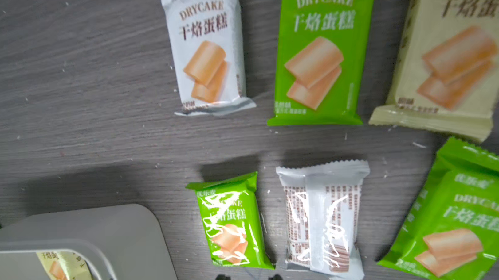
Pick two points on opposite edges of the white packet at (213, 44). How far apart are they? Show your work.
True span ≈ 4.4 cm
Edge pixels: (172, 50), (242, 41)
Span in the image = √((242 - 172)² + (50 - 41)²) = 71 px
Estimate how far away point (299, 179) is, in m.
0.133
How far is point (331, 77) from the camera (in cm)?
10.9
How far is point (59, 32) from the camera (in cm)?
16.2
